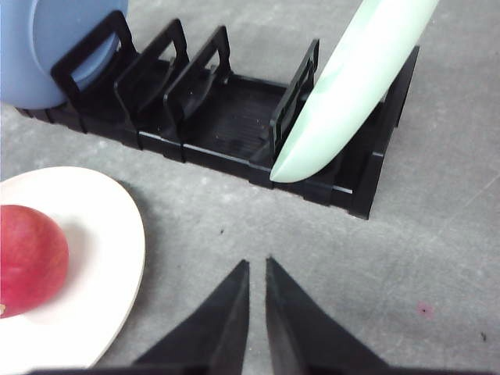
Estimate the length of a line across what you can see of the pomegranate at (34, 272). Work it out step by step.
Real size ≈ 6.9 cm
Opposite edges: (34, 208), (34, 308)
Apparent size = 308 − 208 = 100 px
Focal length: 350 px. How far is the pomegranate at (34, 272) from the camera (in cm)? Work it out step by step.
Depth = focal length × real size ÷ apparent size = 350 × 6.9 ÷ 100 = 24.1 cm
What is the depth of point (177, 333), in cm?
7.9
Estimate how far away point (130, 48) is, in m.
0.40
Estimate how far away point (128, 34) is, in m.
0.39
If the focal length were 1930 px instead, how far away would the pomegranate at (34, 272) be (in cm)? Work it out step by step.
Depth = focal length × real size ÷ apparent size = 1930 × 6.9 ÷ 100 = 133.2 cm
